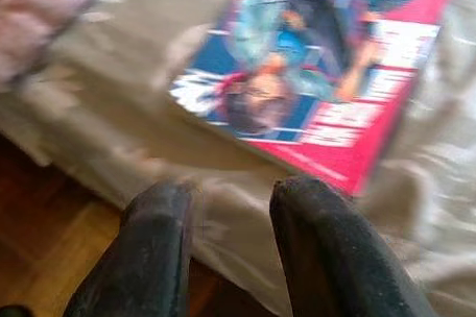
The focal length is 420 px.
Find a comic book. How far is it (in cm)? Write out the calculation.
Location: (323, 52)
Edges: (232, 1), (410, 90)
Size in the image = sqrt((410 - 232)^2 + (90 - 1)^2) = 199 px
Real size: about 14.9 cm
Depth = focal length * real size / size in the image = 420 * 14.9 / 199 = 31.4 cm
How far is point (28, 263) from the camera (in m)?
0.79
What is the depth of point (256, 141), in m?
0.29
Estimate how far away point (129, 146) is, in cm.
32.7
